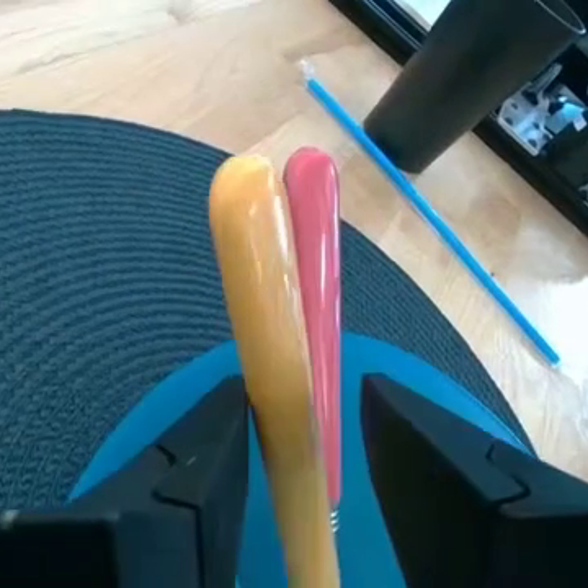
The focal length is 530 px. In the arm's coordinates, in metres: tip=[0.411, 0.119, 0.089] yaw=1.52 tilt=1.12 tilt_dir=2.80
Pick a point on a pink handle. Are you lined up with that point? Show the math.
Pink handle: pixel (311, 177)
Spot straight below the gripper: (147, 512)
Error right in the image ≈ -0.002 m
Error up in the image ≈ 0.054 m
Image right, in the arm's axes = (cos(yaw), sin(yaw)) = (cos(1.52), sin(1.52)) = (0.051, 0.999)
Image up, in the arm's axes = (-sin(yaw), cos(yaw)) = (-0.999, 0.051)
Move = error right × image right + error up × image up = -0.002 × (0.051, 0.999) + 0.054 × (-0.999, 0.051) = (-0.054, 0.001) m
Goal = tip + move = (0.411, 0.119) + (-0.054, 0.001) = (0.357, 0.120) m
Distance to move = √((-0.054)² + 0.001²) = 0.054 m
Lined up (within 0.02 m)? 0.054 ≥ 0.02, so no
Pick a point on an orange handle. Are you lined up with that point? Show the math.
Orange handle: pixel (250, 221)
Spot straight below the gripper: (147, 512)
Error right in the image ≈ -0.030 m (measured parallel to the ground, though from here the point appears right of the landing spot)
Error up in the image ≈ 0.003 m
Image right, in the arm's axes = (cos(yaw), sin(yaw)) = (cos(1.52), sin(1.52)) = (0.051, 0.999)
Image up, in the arm's axes = (-sin(yaw), cos(yaw)) = (-0.999, 0.051)
Move = error right × image right + error up × image up = -0.030 × (0.051, 0.999) + 0.003 × (-0.999, 0.051) = (-0.005, -0.030) m
Goal = tip + move = (0.411, 0.119) + (-0.005, -0.030) = (0.406, 0.089) m
Distance to move = √((-0.005)² + (-0.030)²) = 0.030 m
Lined up (within 0.02 m)? 0.030 ≥ 0.02, so no
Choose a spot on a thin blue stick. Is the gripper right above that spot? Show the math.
Thin blue stick: pixel (325, 98)
Spot straight below the gripper: (147, 512)
Error right in the image ≈ 0.091 m
Error up in the image ≈ 0.303 m
Image right, in the arm's axes = (cos(yaw), sin(yaw)) = (cos(1.52), sin(1.52)) = (0.051, 0.999)
Image up, in the arm's axes = (-sin(yaw), cos(yaw)) = (-0.999, 0.051)
Move = error right × image right + error up × image up = 0.091 × (0.051, 0.999) + 0.303 × (-0.999, 0.051) = (-0.298, 0.106) m
Goal = tip + move = (0.411, 0.119) + (-0.298, 0.106) = (0.113, 0.225) m
Distance to move = √((-0.298)² + 0.106²) = 0.316 m
Lined up (within 0.02 m)? 0.316 ≥ 0.02, so no
